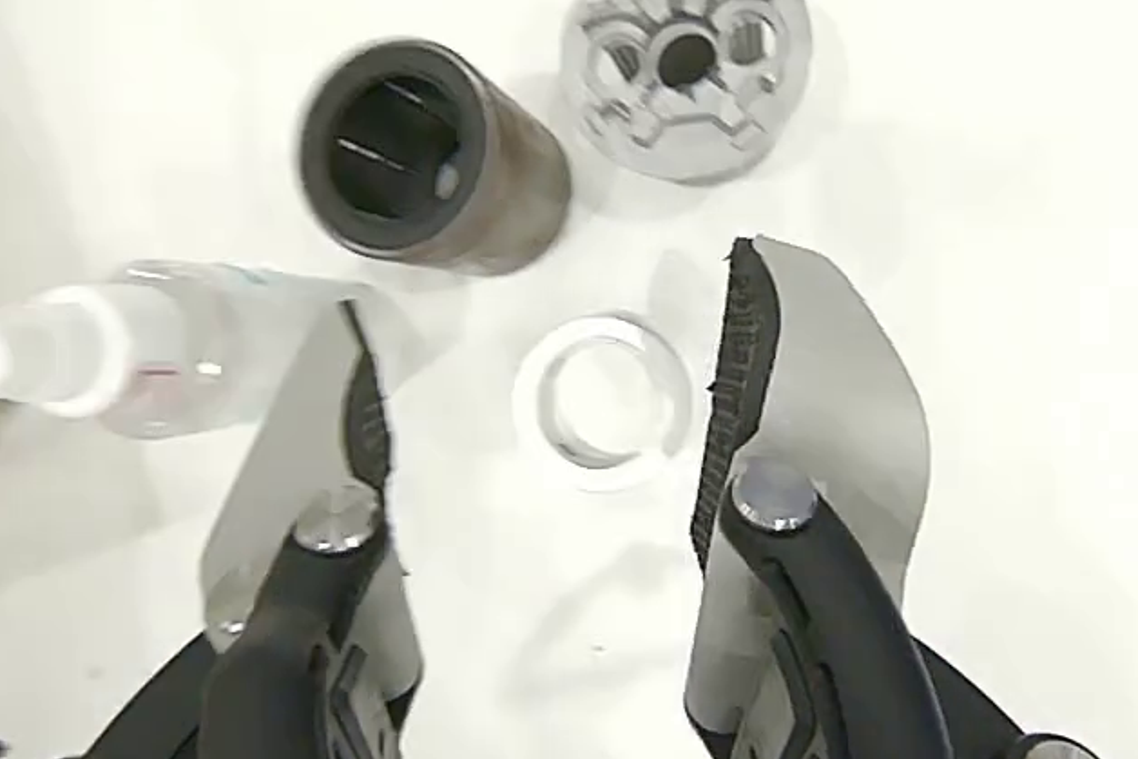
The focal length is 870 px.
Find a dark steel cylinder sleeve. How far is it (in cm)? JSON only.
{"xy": [421, 165], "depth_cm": 24.3}
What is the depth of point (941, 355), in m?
0.238
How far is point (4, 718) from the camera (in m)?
0.293
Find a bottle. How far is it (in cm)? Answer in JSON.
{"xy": [154, 352], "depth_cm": 16.9}
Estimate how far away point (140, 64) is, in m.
0.293
